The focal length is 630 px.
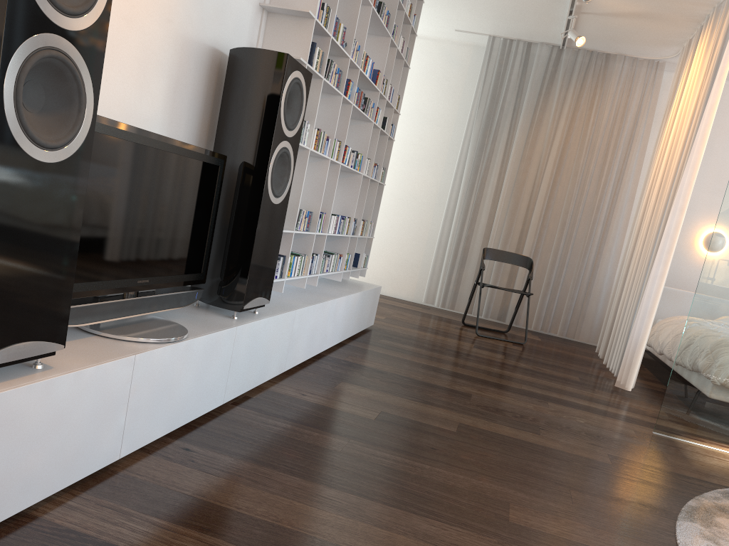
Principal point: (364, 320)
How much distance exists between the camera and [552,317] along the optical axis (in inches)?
249

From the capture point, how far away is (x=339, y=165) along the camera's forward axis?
138 inches

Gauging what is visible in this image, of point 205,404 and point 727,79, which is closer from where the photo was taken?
point 205,404

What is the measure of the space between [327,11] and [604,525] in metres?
2.40

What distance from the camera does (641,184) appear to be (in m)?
6.33

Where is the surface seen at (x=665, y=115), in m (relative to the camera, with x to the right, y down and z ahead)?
(2.58, -1.76, 5.40)

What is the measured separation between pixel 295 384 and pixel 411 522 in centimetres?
123

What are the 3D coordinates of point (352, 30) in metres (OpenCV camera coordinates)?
(-0.06, -1.48, 3.20)

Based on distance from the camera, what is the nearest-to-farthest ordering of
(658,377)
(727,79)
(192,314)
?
(192,314)
(658,377)
(727,79)

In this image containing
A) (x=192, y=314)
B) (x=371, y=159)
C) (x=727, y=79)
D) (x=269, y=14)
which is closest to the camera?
(x=192, y=314)

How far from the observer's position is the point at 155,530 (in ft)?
4.88

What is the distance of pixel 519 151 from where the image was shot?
6.27 m

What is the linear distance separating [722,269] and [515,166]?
10.9ft

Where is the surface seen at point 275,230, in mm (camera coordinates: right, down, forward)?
(-359, -364, 2551)

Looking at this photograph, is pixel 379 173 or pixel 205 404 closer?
pixel 205 404

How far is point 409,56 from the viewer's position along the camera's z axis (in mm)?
4497

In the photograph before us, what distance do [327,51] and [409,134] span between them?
4032 mm

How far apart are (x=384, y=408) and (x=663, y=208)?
2.85 meters

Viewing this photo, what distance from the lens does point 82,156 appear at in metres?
1.37

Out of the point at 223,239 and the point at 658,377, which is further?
the point at 658,377

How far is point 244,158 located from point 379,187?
2413 mm

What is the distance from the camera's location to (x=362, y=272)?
15.6 feet

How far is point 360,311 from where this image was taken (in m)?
4.30
